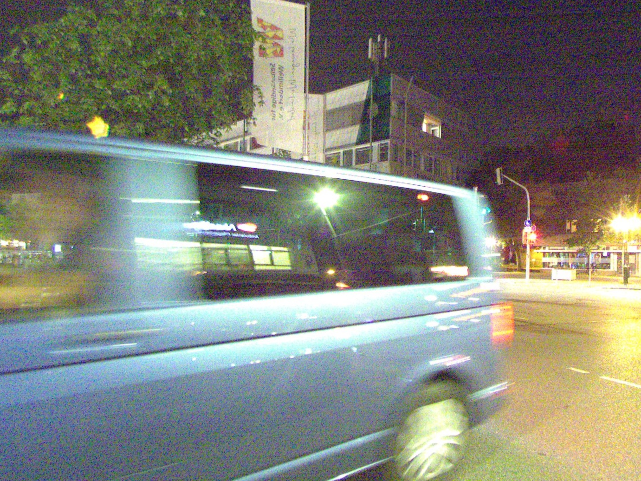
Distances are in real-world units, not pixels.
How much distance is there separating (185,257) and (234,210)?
321 millimetres

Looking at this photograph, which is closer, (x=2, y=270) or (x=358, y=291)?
(x=2, y=270)

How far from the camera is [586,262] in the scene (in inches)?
1734

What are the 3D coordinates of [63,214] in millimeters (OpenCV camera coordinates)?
(-909, -88, 1672)

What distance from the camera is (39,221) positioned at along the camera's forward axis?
1.66 meters

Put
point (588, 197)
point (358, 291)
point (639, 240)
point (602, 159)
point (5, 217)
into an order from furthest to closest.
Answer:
point (602, 159) > point (639, 240) > point (588, 197) > point (358, 291) > point (5, 217)

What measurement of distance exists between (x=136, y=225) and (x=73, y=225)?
41 centimetres

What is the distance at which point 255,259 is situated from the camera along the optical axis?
2125mm

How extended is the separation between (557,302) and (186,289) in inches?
600

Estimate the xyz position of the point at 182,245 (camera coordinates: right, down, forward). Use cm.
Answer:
(-64, 2, 215)

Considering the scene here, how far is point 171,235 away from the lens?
2145 millimetres

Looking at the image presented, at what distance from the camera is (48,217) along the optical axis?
1698 millimetres

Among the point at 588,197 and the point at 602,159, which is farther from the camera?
the point at 602,159

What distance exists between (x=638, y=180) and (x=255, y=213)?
46203 millimetres

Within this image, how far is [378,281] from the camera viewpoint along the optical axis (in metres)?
2.46

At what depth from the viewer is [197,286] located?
7.02 ft

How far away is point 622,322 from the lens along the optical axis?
10.2 metres

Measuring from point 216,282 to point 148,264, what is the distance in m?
0.28

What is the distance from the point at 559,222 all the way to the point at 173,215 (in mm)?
57081

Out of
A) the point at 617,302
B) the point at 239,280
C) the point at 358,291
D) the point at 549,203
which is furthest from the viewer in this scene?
the point at 549,203

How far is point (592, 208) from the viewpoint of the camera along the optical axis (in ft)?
135

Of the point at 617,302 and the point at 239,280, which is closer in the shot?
the point at 239,280

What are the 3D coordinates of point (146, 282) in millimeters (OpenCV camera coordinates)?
(-750, 175, 2008)
